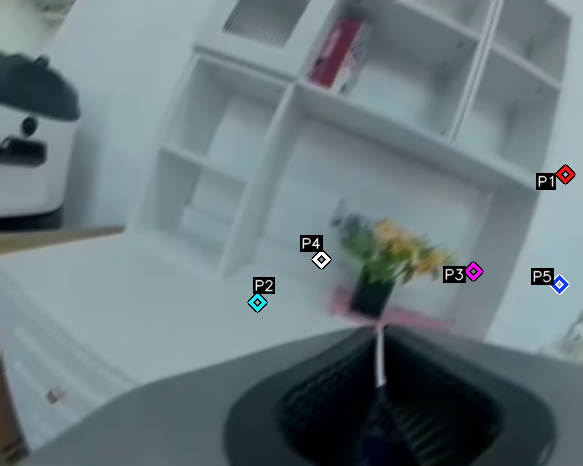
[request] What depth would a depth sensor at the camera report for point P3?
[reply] Roughly 0.730 m
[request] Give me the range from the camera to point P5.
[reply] Roughly 0.734 m
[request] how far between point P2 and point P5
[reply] Roughly 1.134 m
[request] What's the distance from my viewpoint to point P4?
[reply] Roughly 0.870 m
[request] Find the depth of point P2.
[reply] Roughly 0.641 m
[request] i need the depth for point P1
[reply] Roughly 0.660 m
